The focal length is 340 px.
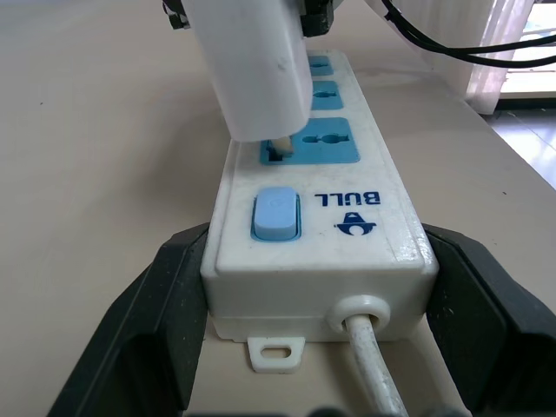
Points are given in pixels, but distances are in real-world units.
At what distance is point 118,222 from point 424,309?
0.12 meters

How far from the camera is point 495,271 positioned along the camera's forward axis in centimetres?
7.0

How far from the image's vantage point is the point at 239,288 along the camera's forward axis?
0.08 m

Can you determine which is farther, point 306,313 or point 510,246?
point 510,246

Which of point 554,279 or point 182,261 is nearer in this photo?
point 182,261

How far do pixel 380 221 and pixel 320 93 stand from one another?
0.09 meters

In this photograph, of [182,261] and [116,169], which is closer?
[182,261]

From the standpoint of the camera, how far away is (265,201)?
9.2 centimetres

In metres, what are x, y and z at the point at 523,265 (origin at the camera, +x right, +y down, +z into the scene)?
(0.084, 0.019, 0.116)

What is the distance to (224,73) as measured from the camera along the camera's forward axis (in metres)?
0.08

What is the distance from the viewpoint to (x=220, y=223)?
3.66 inches

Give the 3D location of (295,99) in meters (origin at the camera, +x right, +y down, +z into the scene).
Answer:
(0.005, -0.029, 0.090)

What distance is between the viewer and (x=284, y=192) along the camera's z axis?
3.73 inches

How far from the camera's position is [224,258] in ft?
0.27

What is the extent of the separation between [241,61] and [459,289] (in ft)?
0.23

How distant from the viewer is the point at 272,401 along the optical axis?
88mm

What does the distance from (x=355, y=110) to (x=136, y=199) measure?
101mm

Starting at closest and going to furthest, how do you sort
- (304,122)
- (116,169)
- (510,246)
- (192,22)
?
(192,22) → (304,122) → (510,246) → (116,169)

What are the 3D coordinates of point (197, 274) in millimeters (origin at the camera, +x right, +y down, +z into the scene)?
(-19, 16, 81)

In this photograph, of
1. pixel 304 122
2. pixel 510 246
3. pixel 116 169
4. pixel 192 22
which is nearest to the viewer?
pixel 192 22

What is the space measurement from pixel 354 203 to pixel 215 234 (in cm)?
3.9

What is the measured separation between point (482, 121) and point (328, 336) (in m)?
0.17

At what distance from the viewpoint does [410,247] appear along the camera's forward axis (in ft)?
0.27
